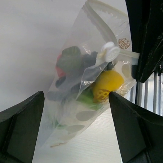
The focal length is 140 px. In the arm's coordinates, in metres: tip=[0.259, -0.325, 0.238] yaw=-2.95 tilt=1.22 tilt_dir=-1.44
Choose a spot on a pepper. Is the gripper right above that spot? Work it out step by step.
Pepper: at (107, 85)
Spot straight below the gripper: (63, 115)
Error right in the image ≈ 0.029 m
Error up in the image ≈ 0.010 m
Image right, in the arm's axes = (cos(yaw), sin(yaw)) = (cos(-2.95), sin(-2.95)) = (-0.982, -0.190)
Image up, in the arm's axes = (-sin(yaw), cos(yaw)) = (0.190, -0.982)
Move = error right · image right + error up · image up = 0.029 · (-0.982, -0.190) + 0.010 · (0.190, -0.982) = (-0.027, -0.015) m
New position = tip + move = (0.259, -0.325) + (-0.027, -0.015) = (0.232, -0.340) m
Distance to move = √((-0.027)² + (-0.015)²) = 0.031 m
Lined up (within 0.02 m)? 0.031 ≥ 0.02, so no
